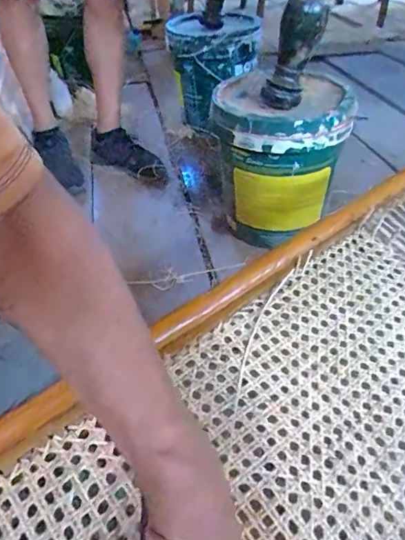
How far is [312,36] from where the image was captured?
2.596ft

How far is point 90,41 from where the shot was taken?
1.33 m

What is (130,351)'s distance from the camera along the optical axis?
0.25 m

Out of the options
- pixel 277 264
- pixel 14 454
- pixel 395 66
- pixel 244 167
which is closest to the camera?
pixel 14 454

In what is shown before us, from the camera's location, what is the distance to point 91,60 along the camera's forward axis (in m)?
1.33

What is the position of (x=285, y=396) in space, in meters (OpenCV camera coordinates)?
(0.072, 0.108, 0.371)

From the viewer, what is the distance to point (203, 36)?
129.7 cm

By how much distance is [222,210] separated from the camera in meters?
1.12

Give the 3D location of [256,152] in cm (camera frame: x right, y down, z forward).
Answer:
(10.8, -23.7, 85.5)

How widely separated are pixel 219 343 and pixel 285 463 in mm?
112

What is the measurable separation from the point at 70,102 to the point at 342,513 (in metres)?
1.65

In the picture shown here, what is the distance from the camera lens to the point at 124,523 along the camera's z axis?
0.983ft

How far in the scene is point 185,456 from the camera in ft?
0.75

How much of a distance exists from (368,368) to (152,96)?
1.66 metres

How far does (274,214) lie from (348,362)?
1.942 feet

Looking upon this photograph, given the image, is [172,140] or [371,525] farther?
[172,140]

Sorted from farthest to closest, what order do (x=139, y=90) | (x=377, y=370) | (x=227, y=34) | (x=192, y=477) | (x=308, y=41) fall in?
1. (x=139, y=90)
2. (x=227, y=34)
3. (x=308, y=41)
4. (x=377, y=370)
5. (x=192, y=477)

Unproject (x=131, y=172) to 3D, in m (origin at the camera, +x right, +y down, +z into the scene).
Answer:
(-0.222, -0.304, 1.337)

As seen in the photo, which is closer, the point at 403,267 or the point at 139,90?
the point at 403,267

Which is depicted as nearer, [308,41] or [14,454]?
[14,454]

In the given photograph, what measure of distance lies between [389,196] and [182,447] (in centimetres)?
43.1

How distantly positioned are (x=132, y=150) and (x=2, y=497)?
1171mm

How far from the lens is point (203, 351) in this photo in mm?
386
